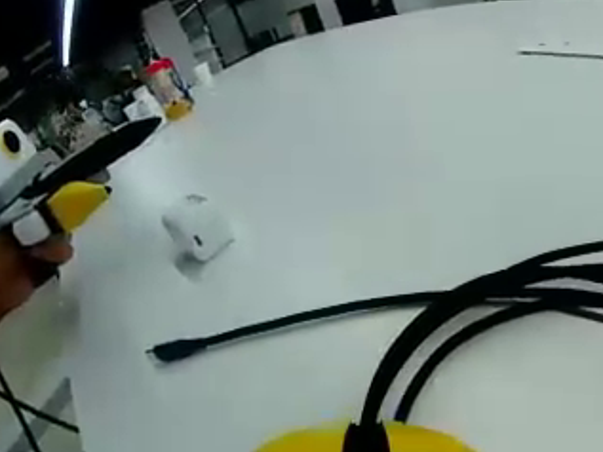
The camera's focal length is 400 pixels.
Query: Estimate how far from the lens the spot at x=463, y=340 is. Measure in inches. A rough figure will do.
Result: 6
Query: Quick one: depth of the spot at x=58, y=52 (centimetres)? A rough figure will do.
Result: 462
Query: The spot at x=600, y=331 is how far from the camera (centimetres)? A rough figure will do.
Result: 12
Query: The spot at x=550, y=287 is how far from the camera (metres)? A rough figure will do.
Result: 0.14
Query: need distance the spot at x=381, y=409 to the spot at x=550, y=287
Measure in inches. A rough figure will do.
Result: 3
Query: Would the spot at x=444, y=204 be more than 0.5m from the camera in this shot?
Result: No.
